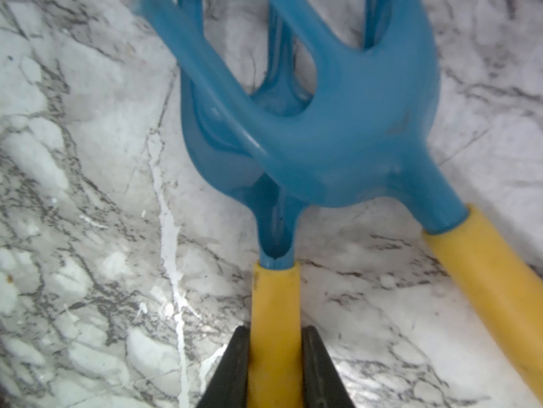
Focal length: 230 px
Is the spot at pixel [11, 304] or the spot at pixel [466, 105] the nearer one? Answer: the spot at pixel [466, 105]
How far is the spot at pixel [25, 343] from me, looking through this camera? Answer: 4.4 inches
how far away is the spot at pixel [89, 235] from the camera in this shot Answer: 3.8 inches
Which is farther away in this picture, the spot at pixel [201, 321] or the spot at pixel [442, 21]? Answer: the spot at pixel [201, 321]
At what distance from the camera does the spot at pixel [436, 252] appear? Answer: 2.9 inches
How far do you reckon the spot at pixel [466, 105] is from the spot at pixel [201, 321]? Answer: 4.8 inches
